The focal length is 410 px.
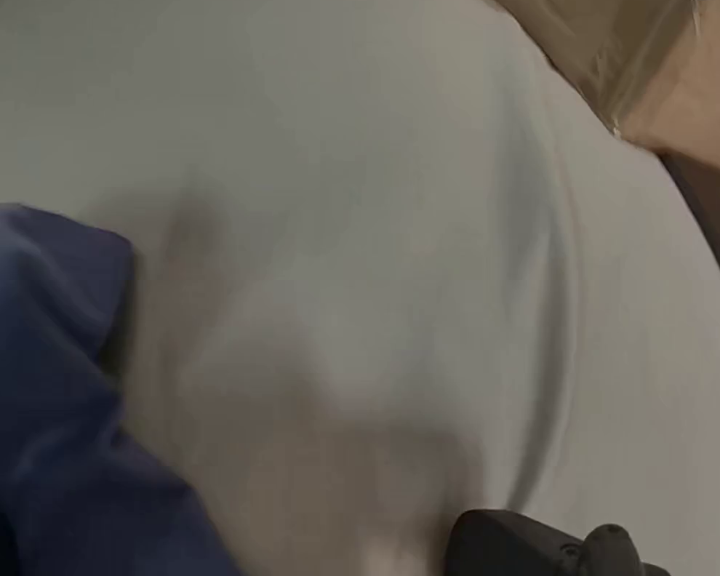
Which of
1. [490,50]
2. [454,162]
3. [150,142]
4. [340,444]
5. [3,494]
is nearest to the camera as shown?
[3,494]

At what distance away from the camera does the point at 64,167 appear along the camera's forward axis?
0.312ft

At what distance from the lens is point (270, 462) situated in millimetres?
78

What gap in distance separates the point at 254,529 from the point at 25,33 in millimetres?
217

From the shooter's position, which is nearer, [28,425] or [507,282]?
[28,425]

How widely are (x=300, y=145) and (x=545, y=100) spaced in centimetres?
12.4

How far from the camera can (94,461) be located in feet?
0.192

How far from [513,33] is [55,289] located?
0.247 m

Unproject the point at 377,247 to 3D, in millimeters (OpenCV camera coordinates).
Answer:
(5, -10, 107)

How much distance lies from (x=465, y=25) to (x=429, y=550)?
21.9cm

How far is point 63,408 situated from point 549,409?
0.373ft

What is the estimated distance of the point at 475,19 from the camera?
0.194 metres

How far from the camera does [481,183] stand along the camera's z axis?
0.424ft

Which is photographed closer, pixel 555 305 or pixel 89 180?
pixel 89 180

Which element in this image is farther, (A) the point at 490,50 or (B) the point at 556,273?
(A) the point at 490,50

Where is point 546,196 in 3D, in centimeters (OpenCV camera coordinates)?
(6.6, -3.2, 13.7)

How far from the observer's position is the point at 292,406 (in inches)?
3.32

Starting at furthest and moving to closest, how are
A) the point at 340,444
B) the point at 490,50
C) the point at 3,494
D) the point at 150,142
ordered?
the point at 490,50 → the point at 150,142 → the point at 340,444 → the point at 3,494

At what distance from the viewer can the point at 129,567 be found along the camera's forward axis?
0.194ft

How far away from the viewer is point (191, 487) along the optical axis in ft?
0.233

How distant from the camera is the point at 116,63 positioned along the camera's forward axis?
0.391 ft

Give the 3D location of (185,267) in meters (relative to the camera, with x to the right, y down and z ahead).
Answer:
(-0.041, -0.005, 0.091)

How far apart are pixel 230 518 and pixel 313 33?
0.168 m
